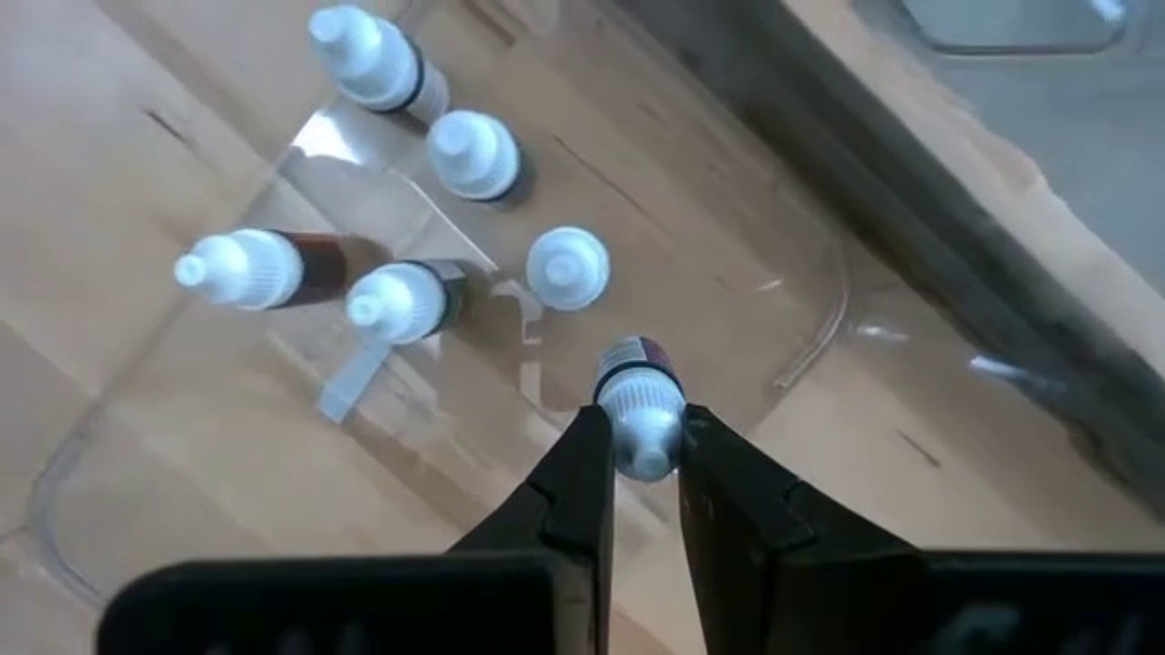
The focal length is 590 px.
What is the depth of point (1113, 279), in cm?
14.6
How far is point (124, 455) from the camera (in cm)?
17.3
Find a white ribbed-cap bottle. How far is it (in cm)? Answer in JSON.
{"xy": [383, 71], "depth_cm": 11.3}
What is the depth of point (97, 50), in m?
0.16
